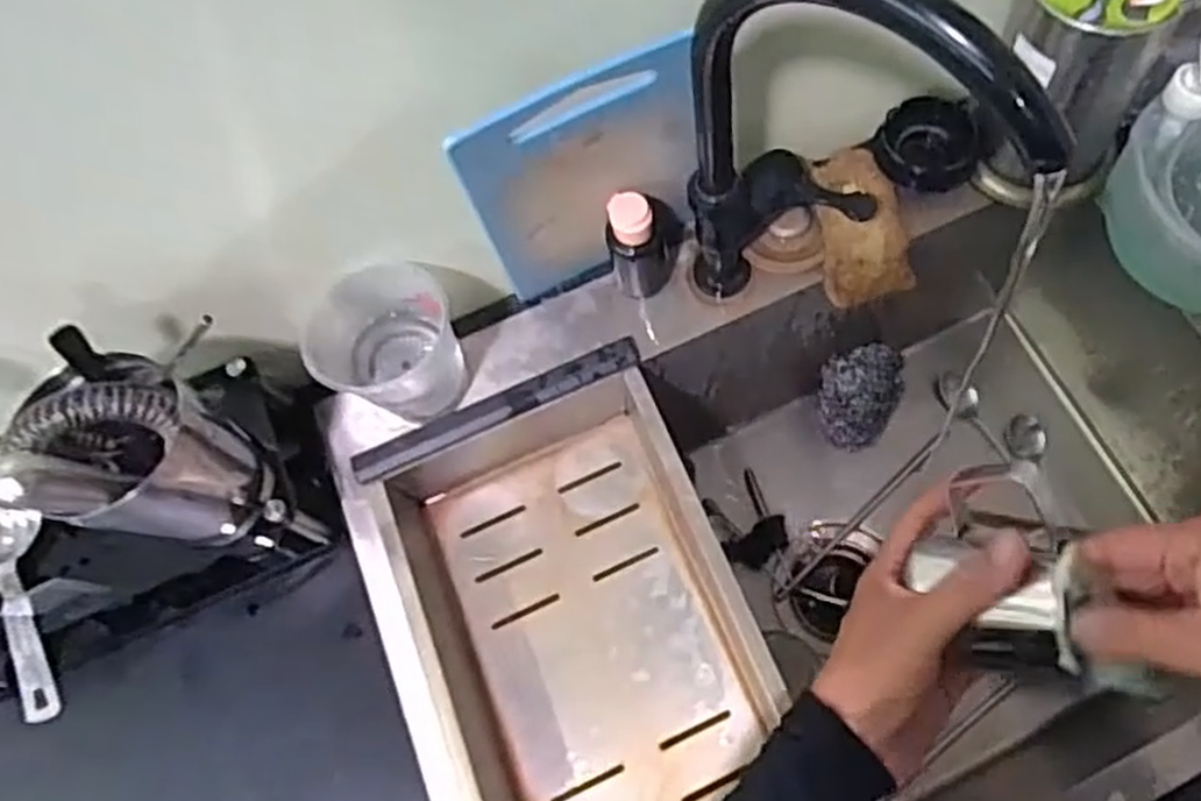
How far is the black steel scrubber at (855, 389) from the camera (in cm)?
79.4
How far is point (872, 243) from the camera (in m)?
0.64
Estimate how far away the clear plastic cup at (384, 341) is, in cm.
58.8
